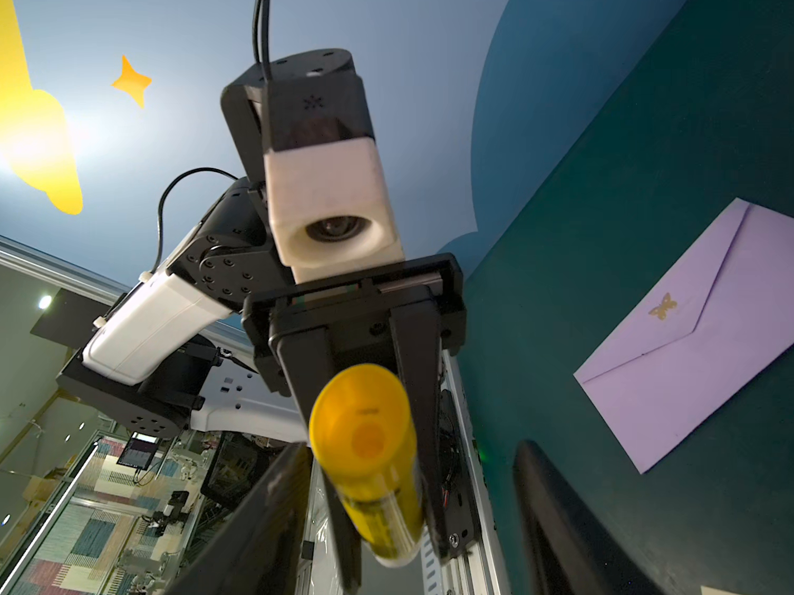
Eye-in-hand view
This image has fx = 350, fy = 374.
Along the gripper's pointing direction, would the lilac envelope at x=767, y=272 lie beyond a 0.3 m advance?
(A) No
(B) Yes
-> (A)
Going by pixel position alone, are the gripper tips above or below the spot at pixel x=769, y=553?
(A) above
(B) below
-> (A)
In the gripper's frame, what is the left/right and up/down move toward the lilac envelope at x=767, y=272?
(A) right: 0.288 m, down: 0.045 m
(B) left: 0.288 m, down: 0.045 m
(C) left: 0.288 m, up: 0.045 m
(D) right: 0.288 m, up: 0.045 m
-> (A)
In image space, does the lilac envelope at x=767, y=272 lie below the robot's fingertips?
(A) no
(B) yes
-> (A)
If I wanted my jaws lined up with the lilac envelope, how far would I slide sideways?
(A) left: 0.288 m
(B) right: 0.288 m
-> (B)
